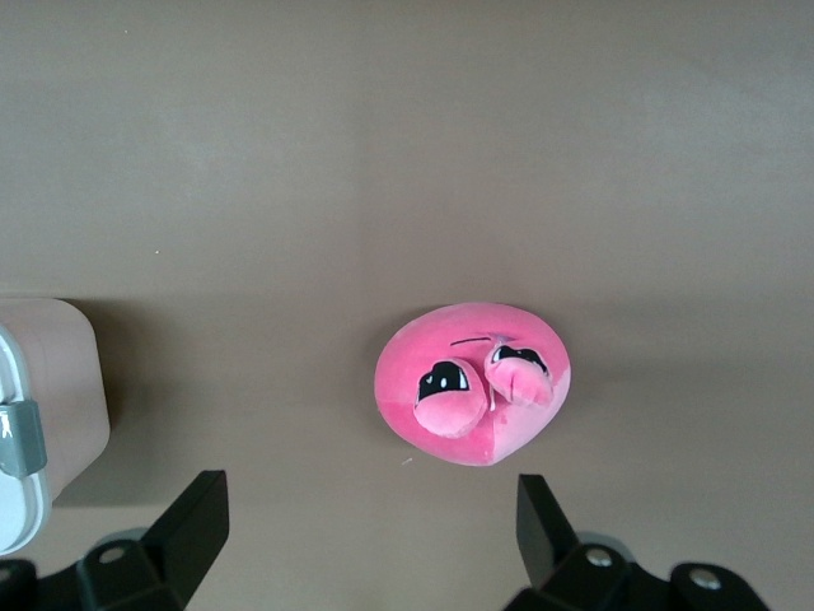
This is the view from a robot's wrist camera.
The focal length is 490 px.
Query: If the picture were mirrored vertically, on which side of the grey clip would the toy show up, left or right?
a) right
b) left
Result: a) right
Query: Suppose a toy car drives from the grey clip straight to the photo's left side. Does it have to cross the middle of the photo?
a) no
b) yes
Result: a) no
